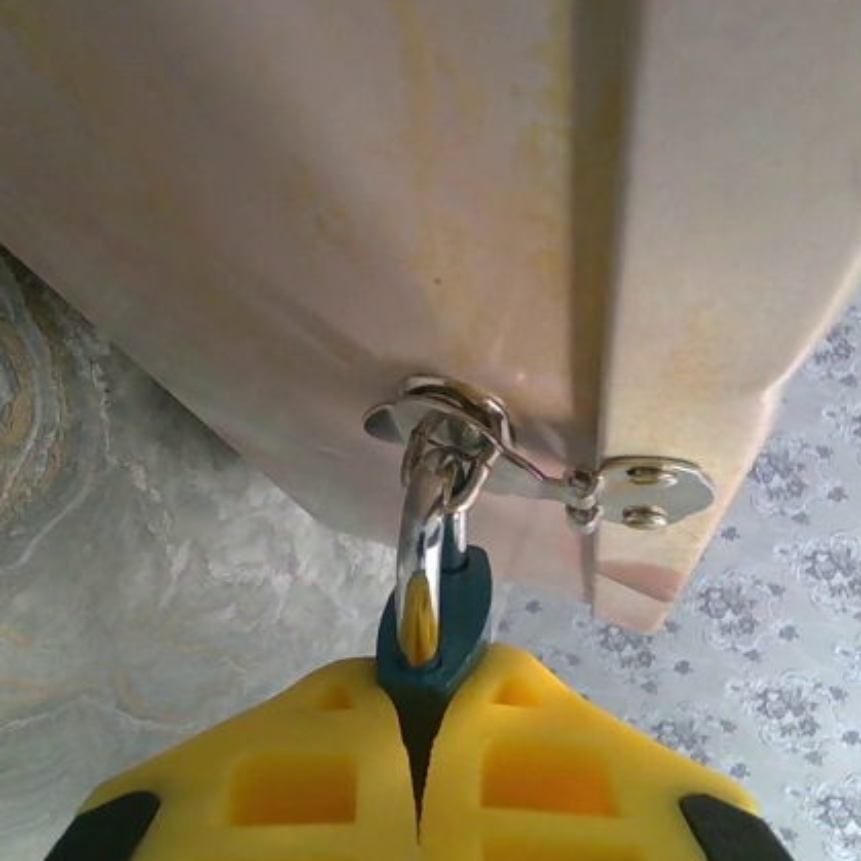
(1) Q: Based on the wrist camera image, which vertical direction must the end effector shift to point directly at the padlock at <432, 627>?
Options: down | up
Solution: up
